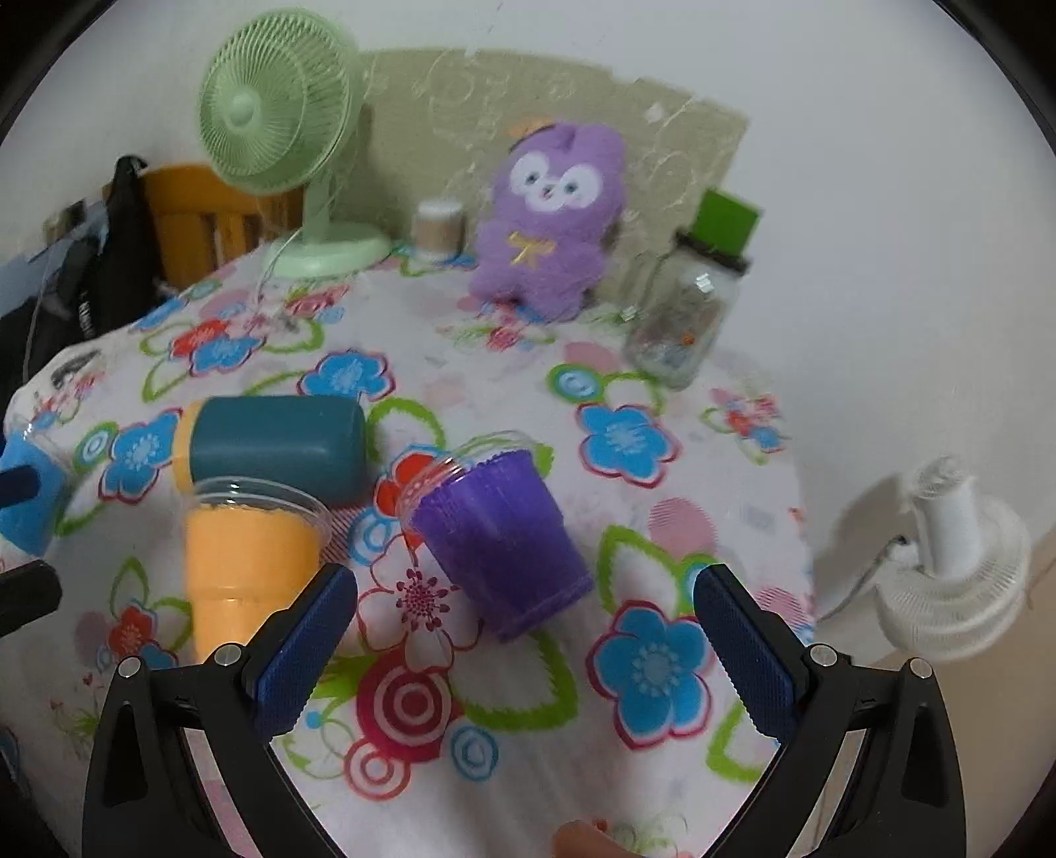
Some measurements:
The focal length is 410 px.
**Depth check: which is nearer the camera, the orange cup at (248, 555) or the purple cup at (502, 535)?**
orange cup

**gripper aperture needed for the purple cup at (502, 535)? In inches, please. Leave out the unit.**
2.3

